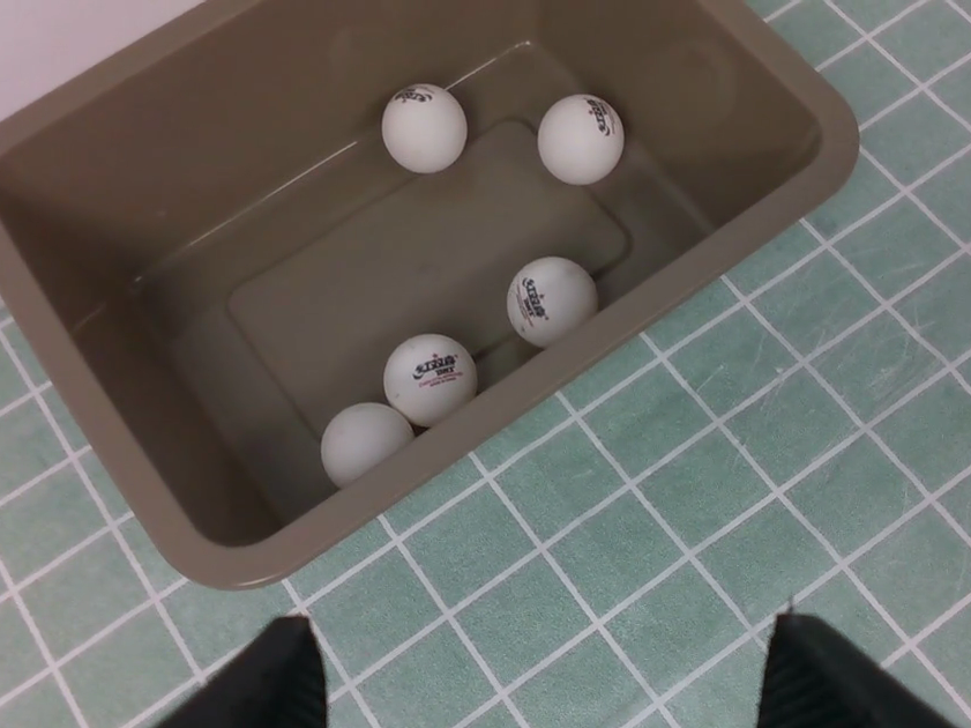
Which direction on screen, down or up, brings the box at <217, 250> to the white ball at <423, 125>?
up

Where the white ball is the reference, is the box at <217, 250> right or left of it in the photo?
left

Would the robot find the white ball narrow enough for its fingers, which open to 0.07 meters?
yep

